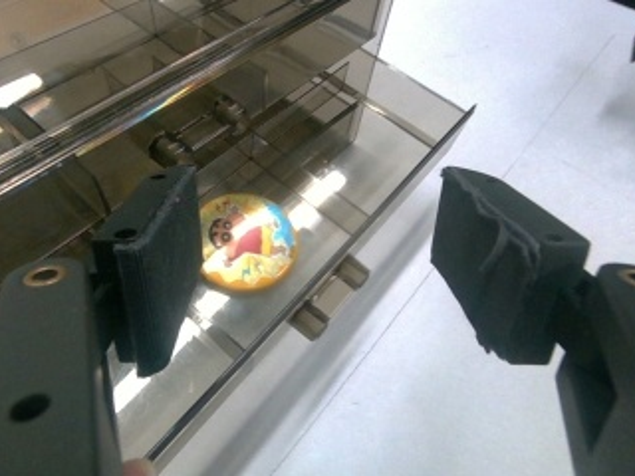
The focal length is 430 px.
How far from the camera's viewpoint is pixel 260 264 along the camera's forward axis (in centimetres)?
17.7

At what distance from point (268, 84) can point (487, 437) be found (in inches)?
6.52

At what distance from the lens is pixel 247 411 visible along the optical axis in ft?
0.566

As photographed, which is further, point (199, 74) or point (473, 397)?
point (473, 397)

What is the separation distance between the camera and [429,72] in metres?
0.319

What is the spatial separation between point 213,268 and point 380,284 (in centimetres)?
8.4

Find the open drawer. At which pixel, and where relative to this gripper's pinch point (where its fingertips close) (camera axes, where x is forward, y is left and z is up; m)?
[346, 179], offset (0.140, -0.018, 0.029)

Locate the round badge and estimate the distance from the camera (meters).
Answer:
(249, 242), 0.179 meters

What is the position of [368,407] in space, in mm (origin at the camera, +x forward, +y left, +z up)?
(180, -21, -70)

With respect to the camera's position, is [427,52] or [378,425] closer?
[378,425]

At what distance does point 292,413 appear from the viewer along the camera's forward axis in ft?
0.572

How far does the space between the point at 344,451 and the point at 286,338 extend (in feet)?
0.168

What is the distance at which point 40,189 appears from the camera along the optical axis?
0.102 metres

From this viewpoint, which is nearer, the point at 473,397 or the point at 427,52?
the point at 473,397

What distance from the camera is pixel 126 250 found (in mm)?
72

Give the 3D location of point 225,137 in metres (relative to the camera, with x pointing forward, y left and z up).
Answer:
(0.141, 0.031, 0.033)

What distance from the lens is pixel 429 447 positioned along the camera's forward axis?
0.572 feet

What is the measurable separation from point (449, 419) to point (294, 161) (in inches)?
5.91

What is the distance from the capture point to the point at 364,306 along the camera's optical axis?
0.675ft
